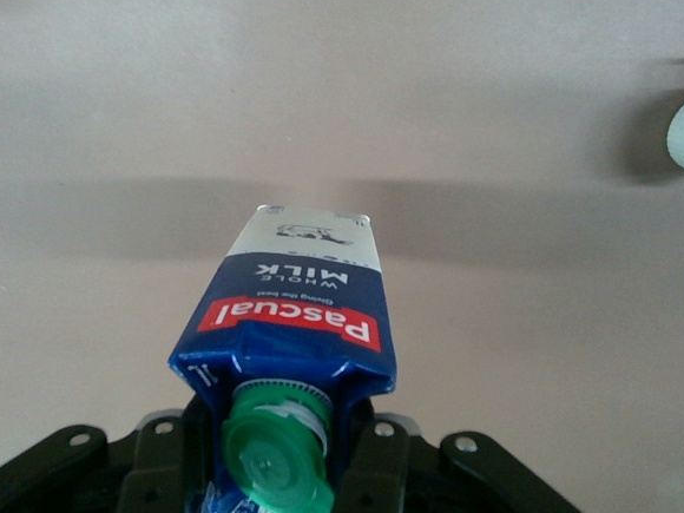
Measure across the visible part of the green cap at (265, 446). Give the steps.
True span: about 2.8 cm
Opposite edges: (222, 446), (326, 446)
Span in pixels = 326 - 222 = 104 px
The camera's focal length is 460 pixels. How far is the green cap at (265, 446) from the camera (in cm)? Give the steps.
Depth = focal length * true span / span in pixels = 460 * 2.8 / 104 = 12.4 cm
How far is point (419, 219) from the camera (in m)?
0.46
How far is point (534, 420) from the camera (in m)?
0.54
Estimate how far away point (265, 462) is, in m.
0.12
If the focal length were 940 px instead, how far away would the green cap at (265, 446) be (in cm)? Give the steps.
Depth = focal length * true span / span in pixels = 940 * 2.8 / 104 = 25.3 cm
